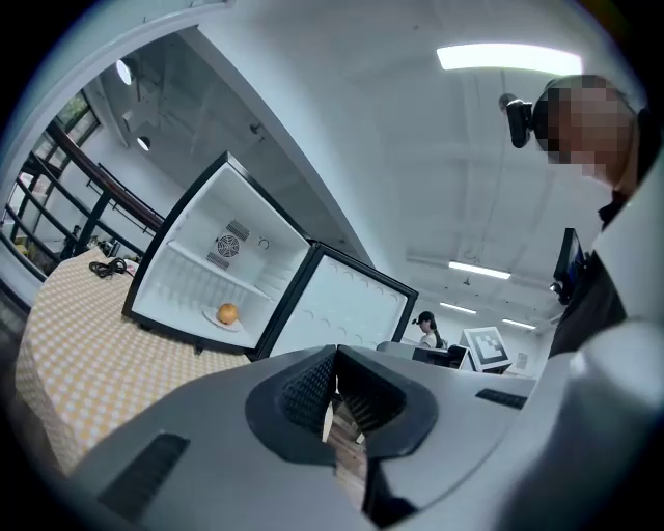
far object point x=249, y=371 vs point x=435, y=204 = point x=435, y=204
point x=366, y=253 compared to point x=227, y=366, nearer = point x=227, y=366
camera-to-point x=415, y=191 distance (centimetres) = 241.2
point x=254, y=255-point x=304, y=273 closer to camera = point x=304, y=273
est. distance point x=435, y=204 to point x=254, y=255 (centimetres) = 302.7
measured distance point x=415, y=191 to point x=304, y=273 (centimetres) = 280.3
